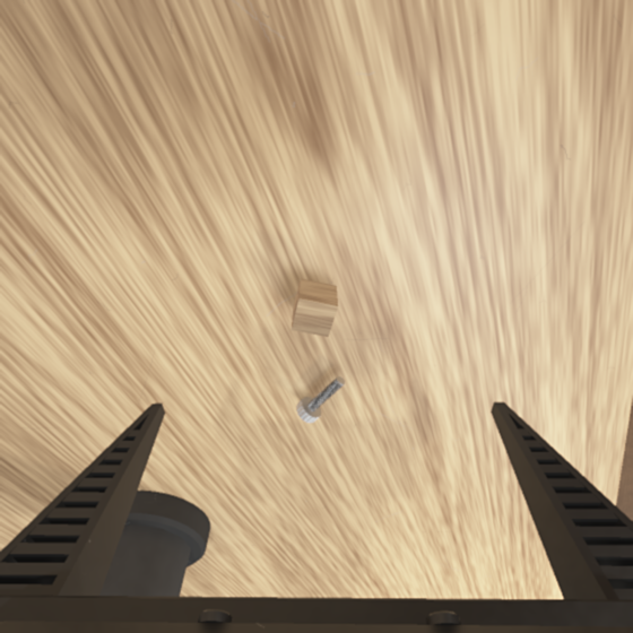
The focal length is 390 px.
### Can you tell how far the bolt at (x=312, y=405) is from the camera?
~8.9 inches.

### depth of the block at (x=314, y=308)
~6.9 inches.

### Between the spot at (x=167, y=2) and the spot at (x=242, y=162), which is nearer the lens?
The spot at (x=167, y=2).

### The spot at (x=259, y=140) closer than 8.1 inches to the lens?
Yes.

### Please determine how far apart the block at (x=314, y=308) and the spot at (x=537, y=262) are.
~4.1 inches.

